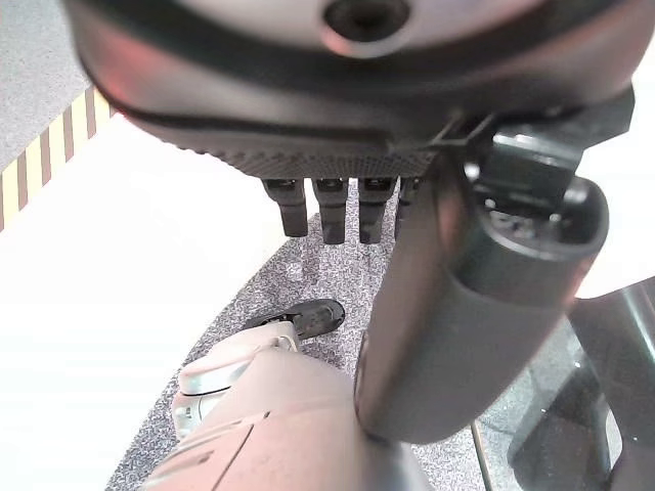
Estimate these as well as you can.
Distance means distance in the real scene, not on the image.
Straight-line distance, point [358, 312] to point [266, 157]: 54.7 cm.
Of the pair point [161, 455] and point [547, 359], the one farther out is point [547, 359].
Point [85, 150] and point [266, 157] differ in depth, and the closer of them is point [266, 157].
Point [173, 292] sits 56.5 cm from the camera.
Measured from the camera, point [358, 312] is 60.4 cm away.
The actual distance between point [85, 150] and point [242, 323] is close to 44.2 cm.
The direct distance between point [173, 292] and point [161, 455] works out to 27.4 cm.
